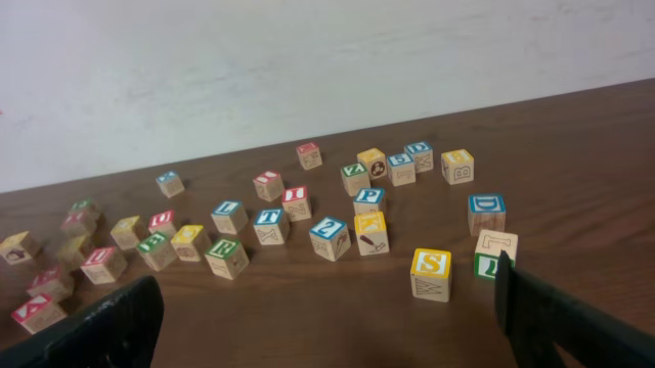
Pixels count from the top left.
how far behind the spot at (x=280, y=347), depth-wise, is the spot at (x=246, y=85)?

around 31.4cm

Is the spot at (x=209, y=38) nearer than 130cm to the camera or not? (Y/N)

Y

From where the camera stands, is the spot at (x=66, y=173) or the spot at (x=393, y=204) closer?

the spot at (x=393, y=204)

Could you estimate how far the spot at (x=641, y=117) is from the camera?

around 45.7cm

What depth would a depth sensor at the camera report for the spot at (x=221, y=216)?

around 40.8cm

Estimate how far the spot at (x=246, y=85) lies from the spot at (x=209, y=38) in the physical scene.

around 9.4cm

